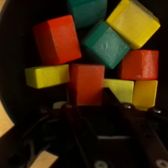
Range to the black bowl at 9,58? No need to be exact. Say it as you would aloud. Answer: fourteen centimetres
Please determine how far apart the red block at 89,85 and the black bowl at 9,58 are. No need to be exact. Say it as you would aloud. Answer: seven centimetres
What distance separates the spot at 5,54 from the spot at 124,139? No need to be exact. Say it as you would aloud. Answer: eleven centimetres
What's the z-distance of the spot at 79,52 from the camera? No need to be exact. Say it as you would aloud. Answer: fifteen centimetres
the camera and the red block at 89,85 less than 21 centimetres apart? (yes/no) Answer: yes
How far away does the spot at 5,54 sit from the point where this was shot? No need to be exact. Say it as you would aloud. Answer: fourteen centimetres
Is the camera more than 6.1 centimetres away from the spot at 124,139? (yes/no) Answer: yes
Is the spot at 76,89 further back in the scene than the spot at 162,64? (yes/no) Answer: no
